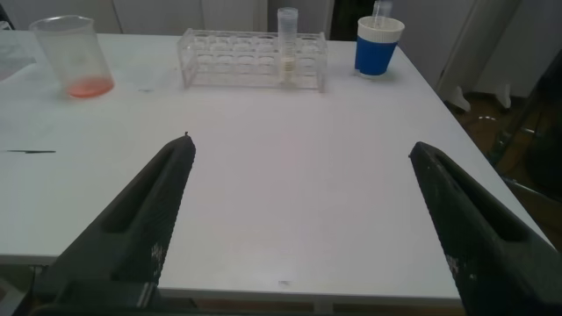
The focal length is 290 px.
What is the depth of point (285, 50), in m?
0.45
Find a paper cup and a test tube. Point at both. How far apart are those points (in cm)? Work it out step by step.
Paper cup: pixel (378, 39), depth ≈ 47.4 cm
Test tube: pixel (285, 25), depth ≈ 43.5 cm
Gap in the image plane ≈ 15.5 cm
Depth gap = 47.4 − 43.5 = 3.9 cm
Straight-line distance = √(gap in the image plane² + depth gap²) = √(15.5² + 3.9²) = 16.0 cm
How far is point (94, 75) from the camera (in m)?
0.44
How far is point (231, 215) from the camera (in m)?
0.29
